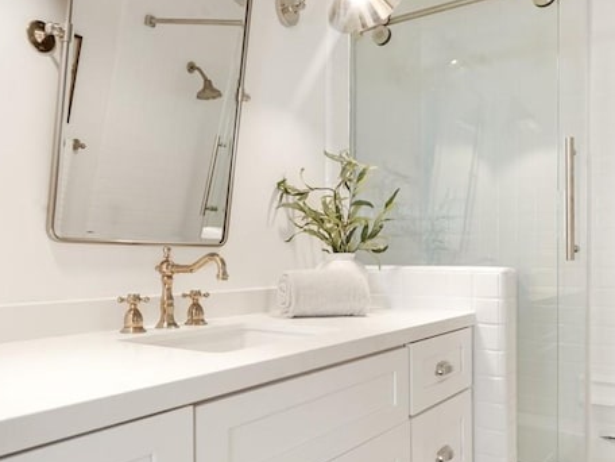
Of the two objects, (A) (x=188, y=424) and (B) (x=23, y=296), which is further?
(B) (x=23, y=296)

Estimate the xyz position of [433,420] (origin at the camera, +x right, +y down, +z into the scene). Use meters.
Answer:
(0.31, 0.47, 1.42)

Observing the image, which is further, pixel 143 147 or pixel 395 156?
pixel 395 156

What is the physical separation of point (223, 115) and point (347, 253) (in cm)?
58

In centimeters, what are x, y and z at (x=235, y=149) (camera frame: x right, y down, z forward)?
(-20, -23, 159)

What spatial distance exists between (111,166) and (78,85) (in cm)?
18

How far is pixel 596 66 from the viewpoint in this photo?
7.48 feet

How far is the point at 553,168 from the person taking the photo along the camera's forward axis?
1.87 meters

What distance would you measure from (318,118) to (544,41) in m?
0.75

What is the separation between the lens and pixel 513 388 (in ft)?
5.80

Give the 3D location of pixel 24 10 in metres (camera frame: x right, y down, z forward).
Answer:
(-0.55, -0.43, 1.09)

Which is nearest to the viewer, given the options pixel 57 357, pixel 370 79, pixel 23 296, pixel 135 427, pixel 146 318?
pixel 135 427

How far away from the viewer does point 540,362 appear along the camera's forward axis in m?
1.86

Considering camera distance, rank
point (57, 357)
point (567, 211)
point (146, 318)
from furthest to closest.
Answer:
point (567, 211), point (146, 318), point (57, 357)

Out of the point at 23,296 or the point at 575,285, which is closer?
the point at 23,296

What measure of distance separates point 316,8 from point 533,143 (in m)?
0.87

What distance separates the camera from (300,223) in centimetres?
191

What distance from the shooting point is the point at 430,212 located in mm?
2011

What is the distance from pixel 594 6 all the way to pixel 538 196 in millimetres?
866

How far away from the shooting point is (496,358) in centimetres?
169

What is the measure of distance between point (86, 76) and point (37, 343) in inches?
22.1

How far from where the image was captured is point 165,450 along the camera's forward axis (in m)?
0.70

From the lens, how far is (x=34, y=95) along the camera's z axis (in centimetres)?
110
